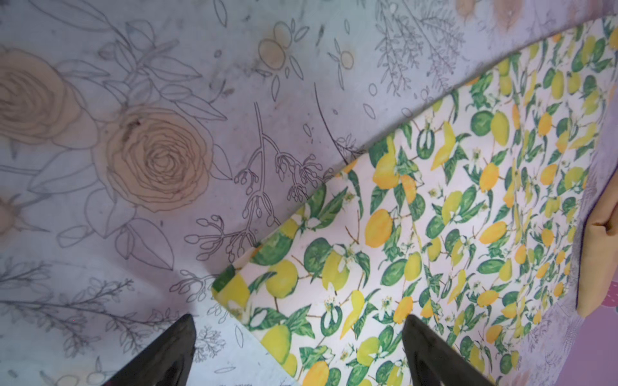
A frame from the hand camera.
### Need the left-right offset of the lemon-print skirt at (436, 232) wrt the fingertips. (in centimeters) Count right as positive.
10.9

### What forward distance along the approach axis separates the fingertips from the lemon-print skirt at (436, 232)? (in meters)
0.082

